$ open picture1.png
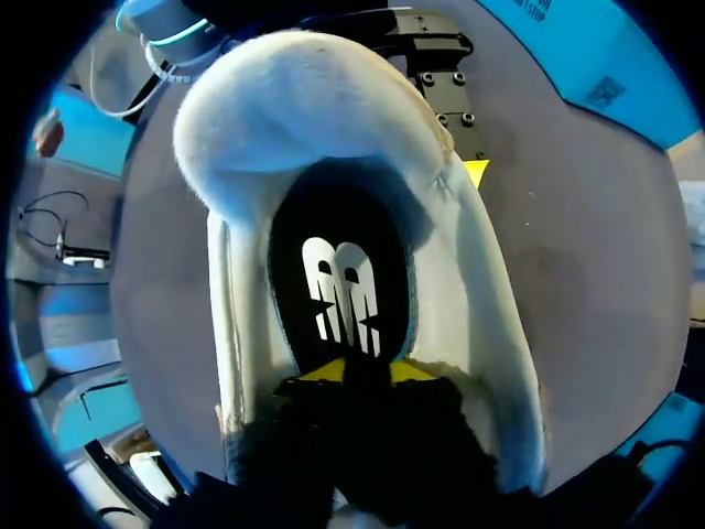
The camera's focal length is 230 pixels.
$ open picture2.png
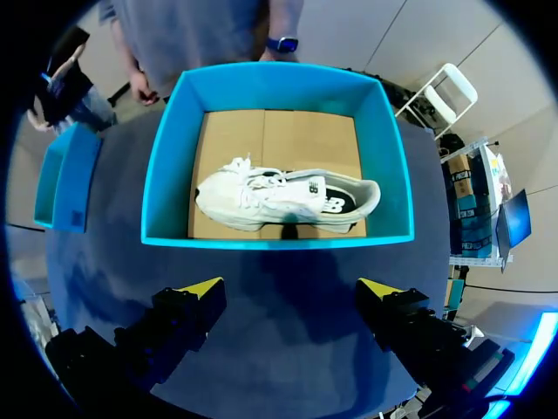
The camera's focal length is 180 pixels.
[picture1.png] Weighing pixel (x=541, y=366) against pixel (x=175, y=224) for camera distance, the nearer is pixel (x=541, y=366).
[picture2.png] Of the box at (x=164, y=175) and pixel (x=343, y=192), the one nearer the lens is the box at (x=164, y=175).
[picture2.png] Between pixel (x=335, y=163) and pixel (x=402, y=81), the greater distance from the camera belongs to pixel (x=402, y=81).
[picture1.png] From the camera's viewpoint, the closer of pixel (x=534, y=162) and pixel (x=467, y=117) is pixel (x=467, y=117).
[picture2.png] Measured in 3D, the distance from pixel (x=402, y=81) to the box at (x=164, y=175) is 2.22 m.
